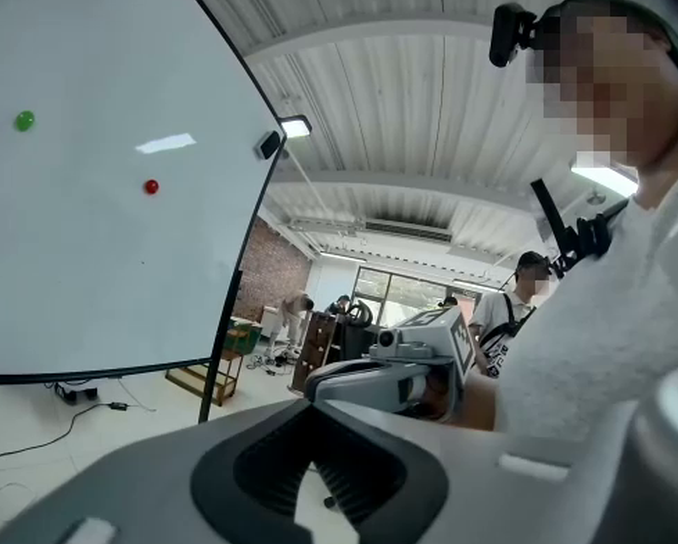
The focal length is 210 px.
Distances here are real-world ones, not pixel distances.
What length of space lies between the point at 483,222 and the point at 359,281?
254.9 centimetres

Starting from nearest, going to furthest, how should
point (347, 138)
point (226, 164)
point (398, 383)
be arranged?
1. point (398, 383)
2. point (226, 164)
3. point (347, 138)

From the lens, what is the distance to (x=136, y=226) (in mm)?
307

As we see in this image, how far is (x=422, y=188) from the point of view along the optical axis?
2441mm

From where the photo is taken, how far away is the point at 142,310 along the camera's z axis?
0.338 metres

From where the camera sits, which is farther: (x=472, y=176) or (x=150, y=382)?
(x=472, y=176)

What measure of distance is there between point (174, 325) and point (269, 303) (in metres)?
3.588

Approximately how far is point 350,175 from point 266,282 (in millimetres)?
2395

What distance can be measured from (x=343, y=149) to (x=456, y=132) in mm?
1239

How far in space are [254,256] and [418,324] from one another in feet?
12.321

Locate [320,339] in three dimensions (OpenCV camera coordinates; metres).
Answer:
(-0.169, 0.661, 1.980)

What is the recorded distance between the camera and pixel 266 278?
382.6 cm

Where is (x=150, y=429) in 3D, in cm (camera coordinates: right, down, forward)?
(-127.3, 107.1, 84.1)

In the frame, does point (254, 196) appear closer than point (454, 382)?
No

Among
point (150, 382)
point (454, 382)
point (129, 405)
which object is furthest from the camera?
point (150, 382)

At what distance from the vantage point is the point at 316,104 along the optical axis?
178.6 cm

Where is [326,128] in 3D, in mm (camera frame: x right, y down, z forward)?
(-94, -1565, 2081)

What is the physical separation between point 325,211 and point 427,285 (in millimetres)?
2622

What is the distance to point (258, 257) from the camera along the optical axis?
3.676 metres

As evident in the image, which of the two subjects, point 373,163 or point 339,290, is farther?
point 339,290

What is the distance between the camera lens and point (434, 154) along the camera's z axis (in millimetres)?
2067

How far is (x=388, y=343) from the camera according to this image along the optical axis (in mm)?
223

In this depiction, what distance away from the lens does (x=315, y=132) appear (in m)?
2.169
